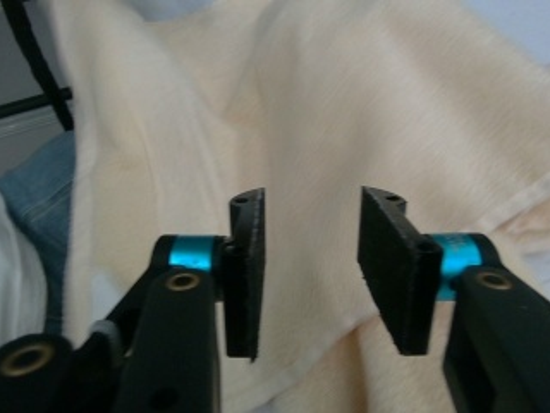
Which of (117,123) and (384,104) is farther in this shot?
(117,123)

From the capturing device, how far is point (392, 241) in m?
0.085

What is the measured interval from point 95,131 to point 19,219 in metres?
0.127

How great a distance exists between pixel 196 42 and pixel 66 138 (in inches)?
6.73

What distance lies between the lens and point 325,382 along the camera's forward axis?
164 mm

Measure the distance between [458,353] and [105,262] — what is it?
7.54 inches

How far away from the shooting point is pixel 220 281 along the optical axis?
7.8 cm

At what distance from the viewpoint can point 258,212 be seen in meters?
0.096

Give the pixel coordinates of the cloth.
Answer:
(391,104)

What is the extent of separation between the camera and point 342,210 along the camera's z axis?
199 mm

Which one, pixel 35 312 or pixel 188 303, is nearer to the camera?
pixel 188 303

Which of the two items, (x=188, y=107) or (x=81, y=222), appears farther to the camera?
(x=188, y=107)

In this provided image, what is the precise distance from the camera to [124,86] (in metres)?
0.262

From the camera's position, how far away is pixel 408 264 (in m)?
0.077

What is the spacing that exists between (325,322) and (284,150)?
0.369 feet

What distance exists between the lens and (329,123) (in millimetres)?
229

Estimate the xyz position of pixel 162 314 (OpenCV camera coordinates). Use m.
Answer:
(-0.018, 0.017, 0.060)

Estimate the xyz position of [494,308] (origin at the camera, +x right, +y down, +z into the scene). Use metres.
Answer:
(0.036, 0.017, 0.061)
